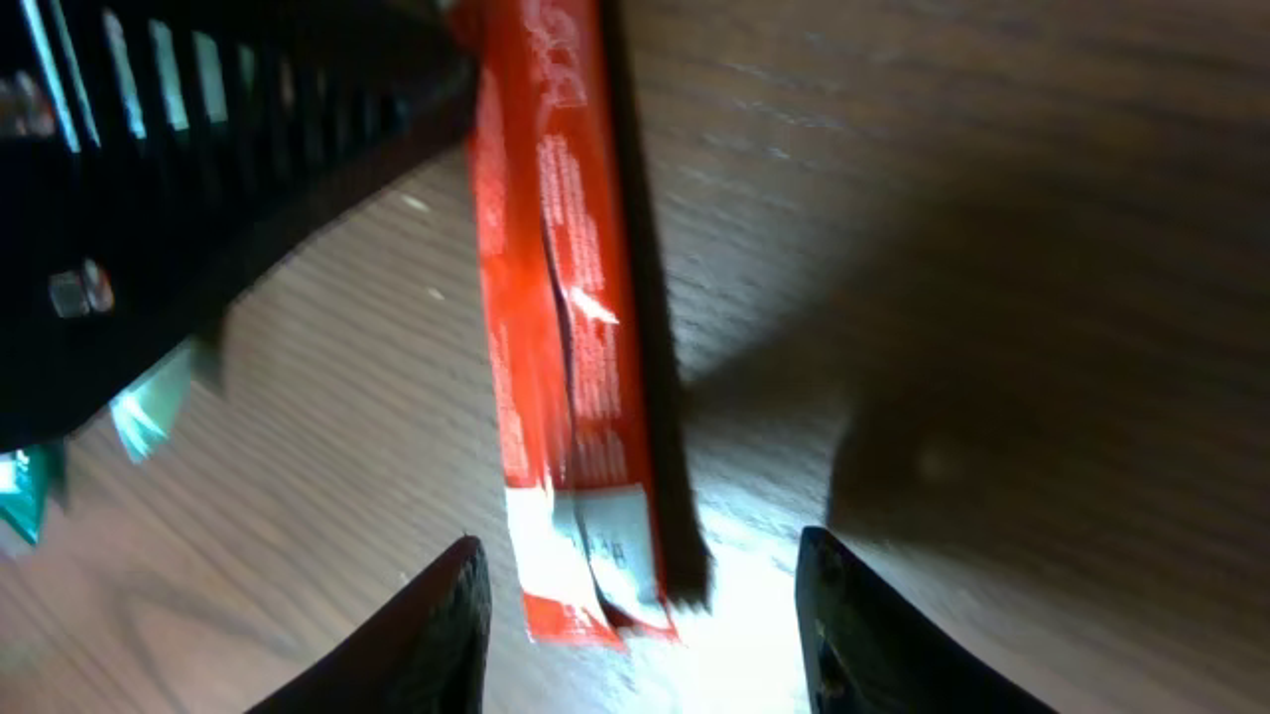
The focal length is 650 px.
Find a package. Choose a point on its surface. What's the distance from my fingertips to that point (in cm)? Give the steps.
Where the fingertips would meet: at (627, 590), depth ≈ 9.5 cm
Package: at (544, 169), depth ≈ 10.1 cm
Ahead = object depth − fingertip depth = 10.1 − 9.5 = 0.6 cm
Right of the fingertips ≈ -1.3 cm
Down from the fingertips ≈ -6.4 cm
Straight-line distance = √(ahead² + right² + down²) = √(0.6² + (-1.3)² + (-6.4)²) = 6.6 cm
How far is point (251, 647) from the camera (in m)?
0.184
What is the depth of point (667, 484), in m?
0.114
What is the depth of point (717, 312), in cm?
10.3
